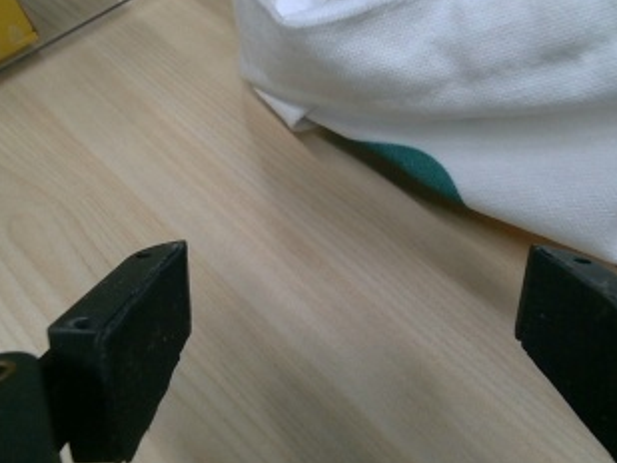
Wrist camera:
**What's the distance to the spot at <450, 442> from the camera position in inches? A rough figure will do. Digits only.**
5

**From this vantage point, how far off is the spot at <410, 44> in inches? A rough figure will do. Digits only.**
4

**Between the spot at <228, 416> and the spot at <488, 164>, how far is it in inches? A rough figure will do. Digits only.**
4

